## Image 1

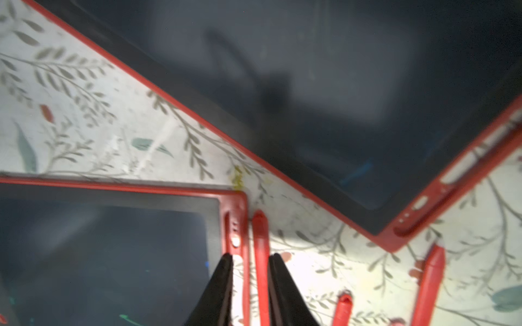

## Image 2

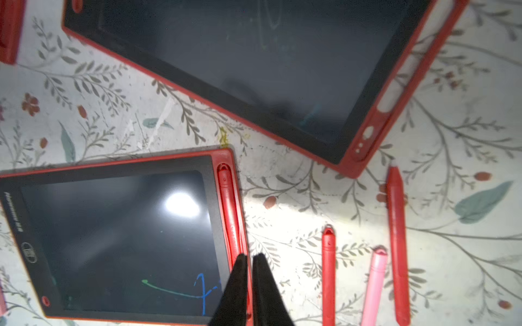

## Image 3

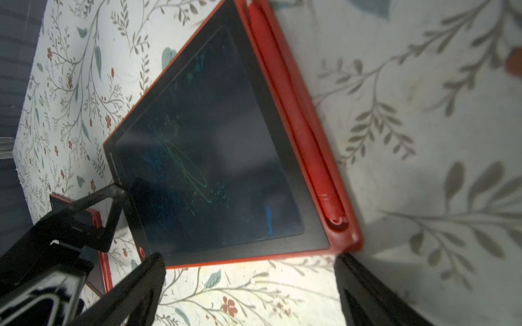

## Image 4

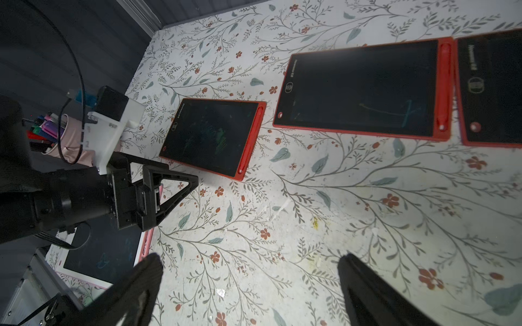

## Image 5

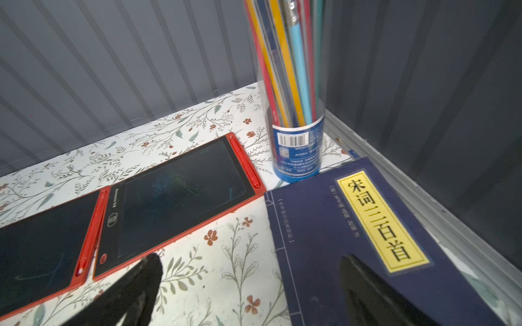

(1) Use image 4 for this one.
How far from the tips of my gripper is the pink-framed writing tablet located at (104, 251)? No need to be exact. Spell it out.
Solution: forty-four centimetres
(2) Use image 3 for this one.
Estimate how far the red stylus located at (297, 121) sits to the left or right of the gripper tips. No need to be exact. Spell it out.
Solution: right two centimetres
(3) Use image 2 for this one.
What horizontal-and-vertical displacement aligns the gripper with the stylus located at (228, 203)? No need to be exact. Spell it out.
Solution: left two centimetres, up zero centimetres
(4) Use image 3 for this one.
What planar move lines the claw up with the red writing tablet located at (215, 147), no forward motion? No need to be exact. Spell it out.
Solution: left three centimetres, up four centimetres
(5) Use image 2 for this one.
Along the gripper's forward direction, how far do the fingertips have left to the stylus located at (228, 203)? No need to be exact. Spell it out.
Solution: four centimetres
